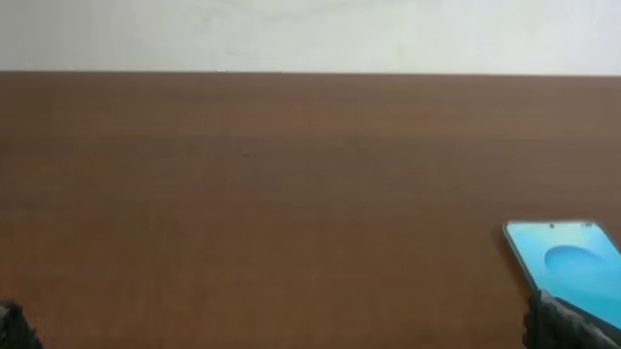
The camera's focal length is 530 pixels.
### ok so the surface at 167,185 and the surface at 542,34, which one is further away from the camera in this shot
surface at 542,34

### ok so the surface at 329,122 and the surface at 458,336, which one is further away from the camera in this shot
surface at 329,122

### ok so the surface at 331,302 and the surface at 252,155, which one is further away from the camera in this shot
surface at 252,155

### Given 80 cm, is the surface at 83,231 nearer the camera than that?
yes

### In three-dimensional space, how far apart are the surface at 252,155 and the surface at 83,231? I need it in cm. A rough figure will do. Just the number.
16

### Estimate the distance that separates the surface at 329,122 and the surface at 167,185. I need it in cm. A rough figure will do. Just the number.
18

